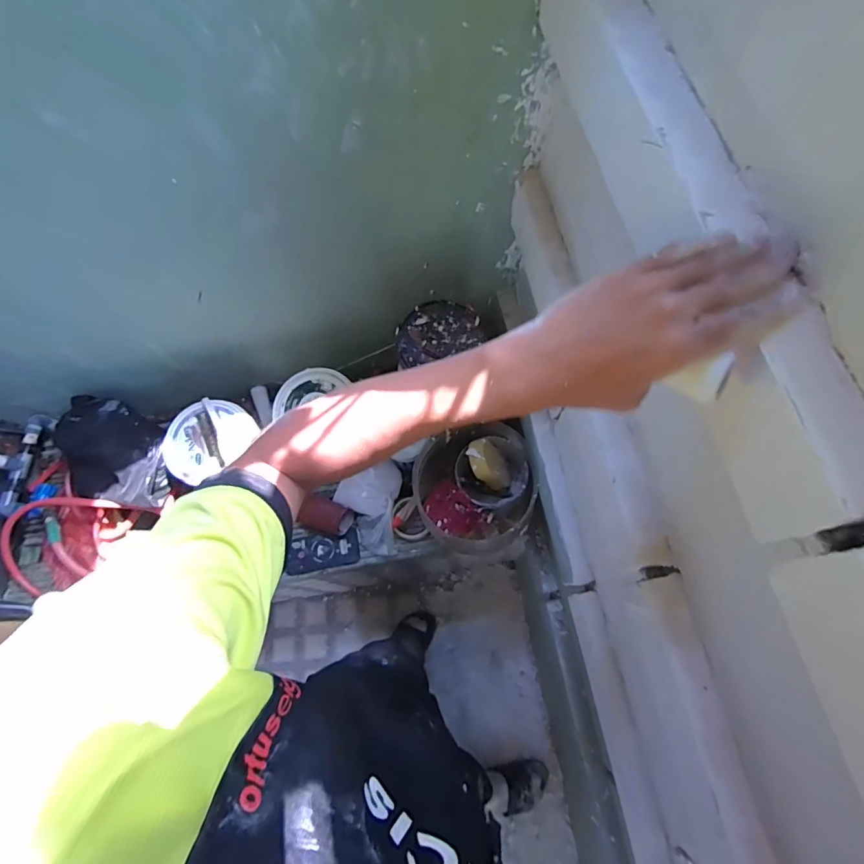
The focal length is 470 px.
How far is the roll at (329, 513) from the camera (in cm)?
104.1
